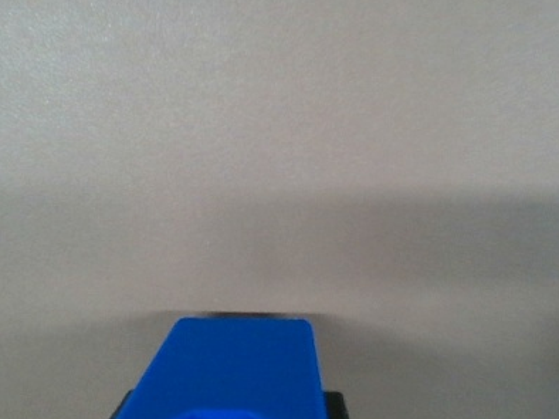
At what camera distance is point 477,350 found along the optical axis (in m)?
0.198

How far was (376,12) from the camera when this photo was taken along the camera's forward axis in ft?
0.602

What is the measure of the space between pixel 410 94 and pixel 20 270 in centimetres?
15.4

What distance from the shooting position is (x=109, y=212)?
196 mm

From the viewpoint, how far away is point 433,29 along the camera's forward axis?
0.184m

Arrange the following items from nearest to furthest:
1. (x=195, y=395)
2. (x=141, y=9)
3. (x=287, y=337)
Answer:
(x=195, y=395)
(x=287, y=337)
(x=141, y=9)

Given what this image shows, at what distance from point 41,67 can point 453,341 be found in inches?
6.91

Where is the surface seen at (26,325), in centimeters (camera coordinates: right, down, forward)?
(-9.5, 4.4, 20.3)

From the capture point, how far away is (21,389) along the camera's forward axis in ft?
0.677

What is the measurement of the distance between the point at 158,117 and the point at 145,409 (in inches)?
4.21

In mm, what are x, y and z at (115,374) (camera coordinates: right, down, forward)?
(-62, 62, 204)

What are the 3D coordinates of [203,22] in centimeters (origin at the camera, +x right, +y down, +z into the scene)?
(-2.6, -6.3, 18.6)

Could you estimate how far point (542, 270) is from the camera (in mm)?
194

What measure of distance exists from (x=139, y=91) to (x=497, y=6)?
124 millimetres

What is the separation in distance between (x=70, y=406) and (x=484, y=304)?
0.524 ft

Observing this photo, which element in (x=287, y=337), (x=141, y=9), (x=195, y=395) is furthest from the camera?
(x=141, y=9)

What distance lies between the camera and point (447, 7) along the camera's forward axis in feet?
0.599

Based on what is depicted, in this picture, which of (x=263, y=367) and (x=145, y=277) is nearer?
(x=263, y=367)

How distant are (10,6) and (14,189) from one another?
0.208 ft

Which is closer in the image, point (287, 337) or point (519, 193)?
point (287, 337)

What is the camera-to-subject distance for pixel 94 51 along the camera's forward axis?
0.188 meters

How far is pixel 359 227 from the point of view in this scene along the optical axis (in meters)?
0.194
